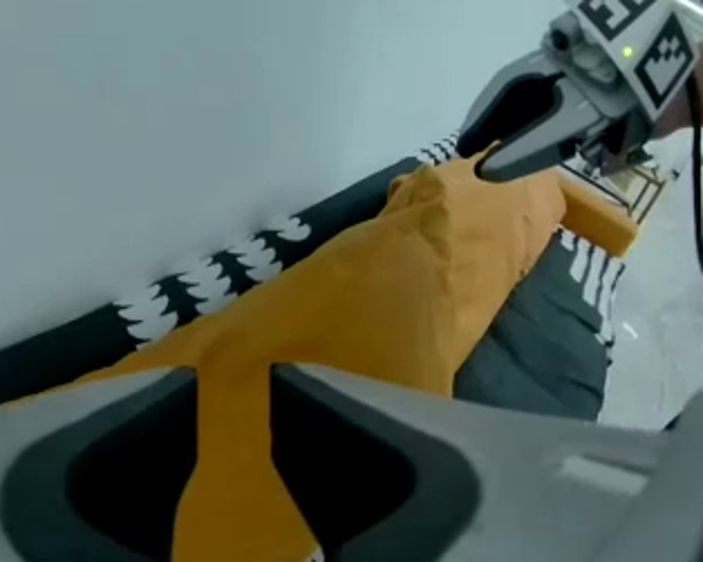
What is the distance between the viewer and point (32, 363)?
0.197 metres

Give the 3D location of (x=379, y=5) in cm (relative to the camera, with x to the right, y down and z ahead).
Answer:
(5.5, -31.5, 33.0)

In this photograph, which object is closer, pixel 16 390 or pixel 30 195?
pixel 30 195

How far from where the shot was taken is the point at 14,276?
16.3cm

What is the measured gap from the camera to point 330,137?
401 millimetres

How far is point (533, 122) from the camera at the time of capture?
250mm

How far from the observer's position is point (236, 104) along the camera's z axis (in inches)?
9.93

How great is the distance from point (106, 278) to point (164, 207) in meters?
0.083

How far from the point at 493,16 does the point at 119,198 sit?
91.4 centimetres

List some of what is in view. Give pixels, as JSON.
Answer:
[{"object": "cushion", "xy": [392, 292]}]

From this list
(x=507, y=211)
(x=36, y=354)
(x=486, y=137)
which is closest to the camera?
(x=36, y=354)

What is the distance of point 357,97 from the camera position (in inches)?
15.80

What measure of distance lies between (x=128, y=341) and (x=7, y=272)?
0.392 feet

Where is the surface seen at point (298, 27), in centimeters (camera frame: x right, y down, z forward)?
(-3.4, -23.0, 25.6)

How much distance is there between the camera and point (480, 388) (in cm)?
68.7

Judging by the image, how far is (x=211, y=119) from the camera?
0.786 feet

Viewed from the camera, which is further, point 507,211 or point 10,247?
point 507,211

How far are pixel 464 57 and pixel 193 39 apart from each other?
25.71 inches
